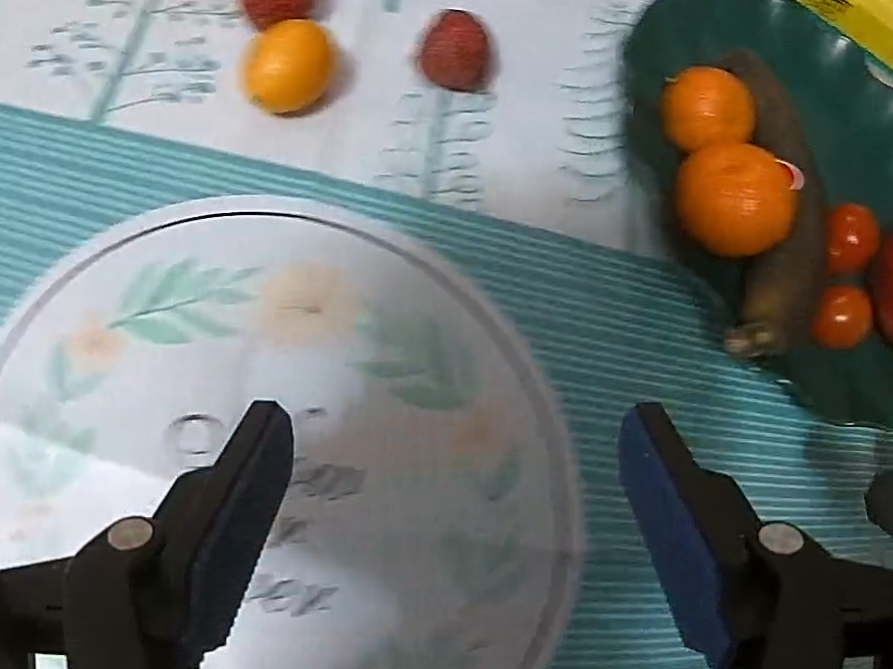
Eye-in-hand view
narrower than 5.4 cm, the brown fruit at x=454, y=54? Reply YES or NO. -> YES
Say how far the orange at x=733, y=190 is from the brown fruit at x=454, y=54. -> The vector from the orange at x=733, y=190 to the brown fruit at x=454, y=54 has a length of 11.3 cm.
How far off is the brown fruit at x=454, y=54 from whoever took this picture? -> In this image, the depth of the brown fruit at x=454, y=54 is roughly 22.0 cm.
